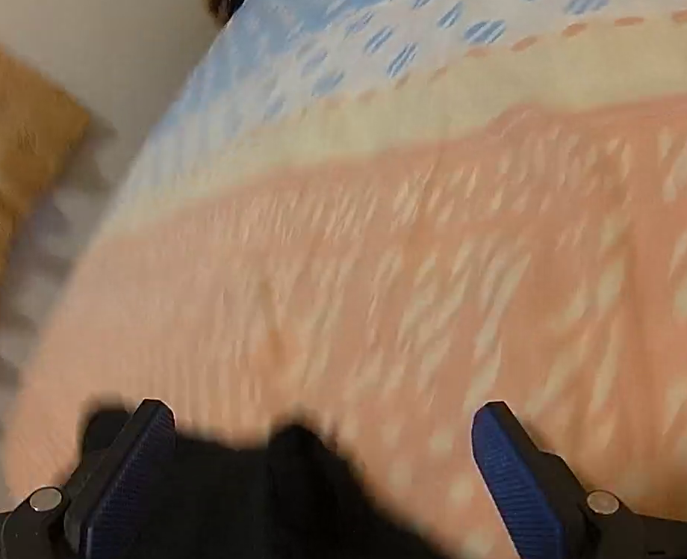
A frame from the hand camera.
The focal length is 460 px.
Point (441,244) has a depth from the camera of 216 millimeters.
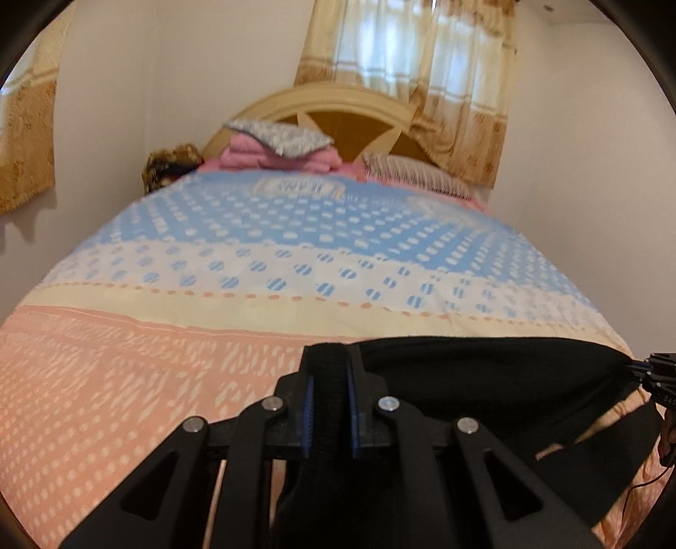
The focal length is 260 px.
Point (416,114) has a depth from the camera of 1313 millimeters.
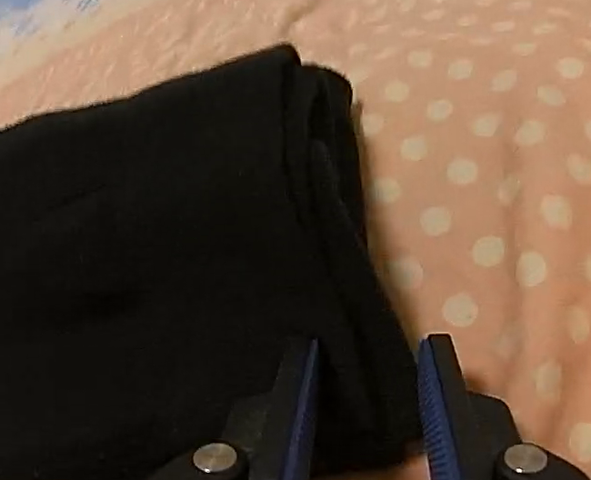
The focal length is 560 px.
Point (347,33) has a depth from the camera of 246 millimeters.
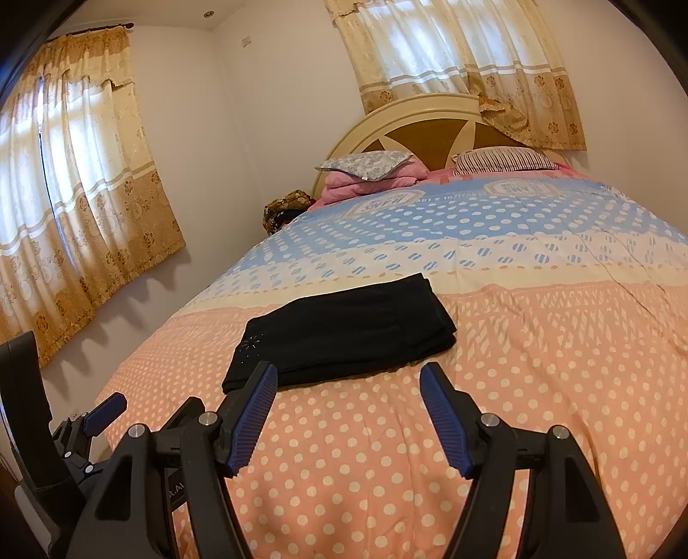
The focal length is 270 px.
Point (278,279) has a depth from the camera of 635 millimeters.
